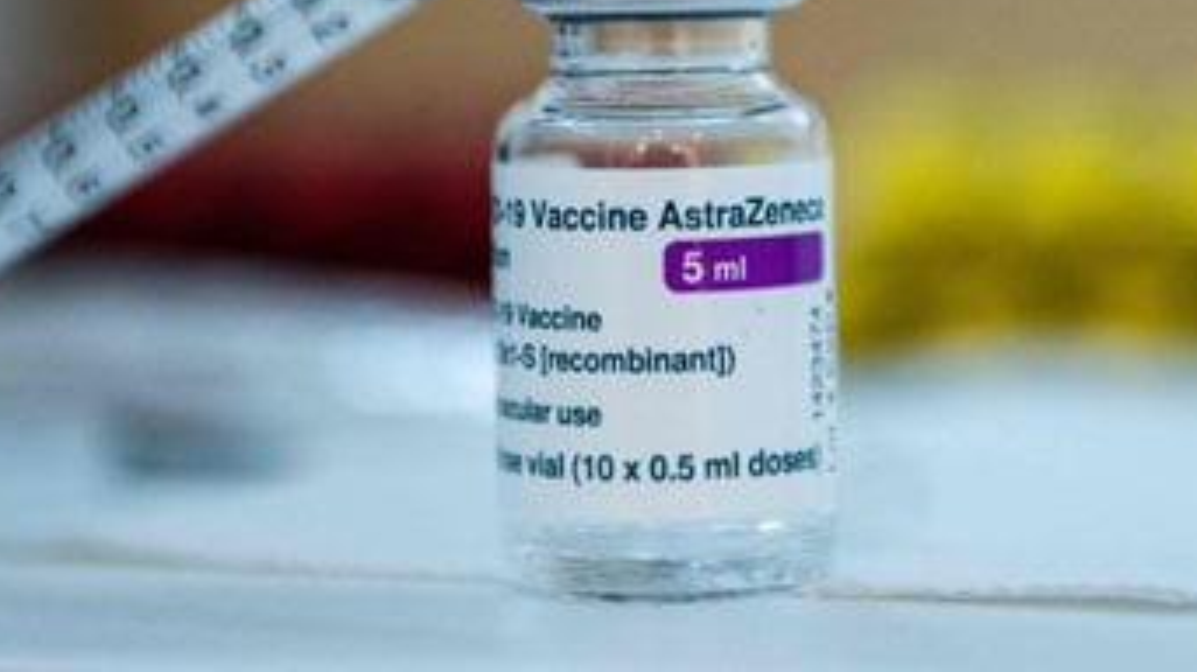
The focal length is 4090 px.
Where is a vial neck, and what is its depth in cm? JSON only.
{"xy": [659, 43], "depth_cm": 28.2}
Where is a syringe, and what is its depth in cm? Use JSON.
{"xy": [92, 148], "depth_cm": 30.1}
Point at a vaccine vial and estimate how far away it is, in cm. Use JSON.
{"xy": [663, 260], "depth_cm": 26.8}
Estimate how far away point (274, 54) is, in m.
0.296
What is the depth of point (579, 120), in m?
0.277
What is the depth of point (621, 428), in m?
0.268
